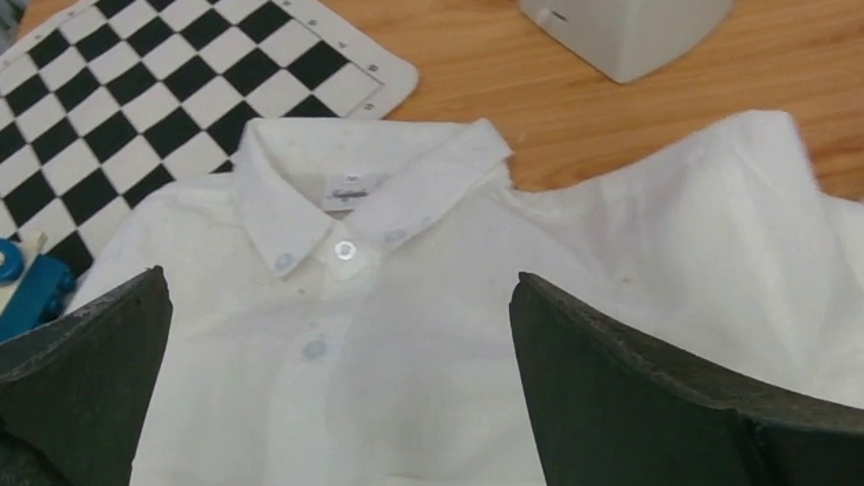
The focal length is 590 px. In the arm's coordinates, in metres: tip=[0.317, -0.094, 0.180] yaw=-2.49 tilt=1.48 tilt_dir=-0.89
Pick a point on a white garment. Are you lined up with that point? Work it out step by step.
White garment: pixel (337, 427)
Where the gripper would land if lowered vertically: (423, 423)
Error right in the image ~ -0.039 m
Error up in the image ~ 0.000 m
Image right, in the arm's axes = (cos(yaw), sin(yaw)) = (cos(-2.49), sin(-2.49)) = (-0.795, -0.606)
Image up, in the arm's axes = (-sin(yaw), cos(yaw)) = (0.606, -0.795)
Move = error right * image right + error up * image up = -0.039 * (-0.795, -0.606) + 0.000 * (0.606, -0.795) = (0.031, 0.024) m
Goal = tip + move = (0.317, -0.094) + (0.031, 0.024) = (0.348, -0.070) m
Length of the move = sqrt(0.031**2 + 0.024**2) = 0.039 m
Lined up (within 0.02 m)? 0.039 >= 0.02, so no
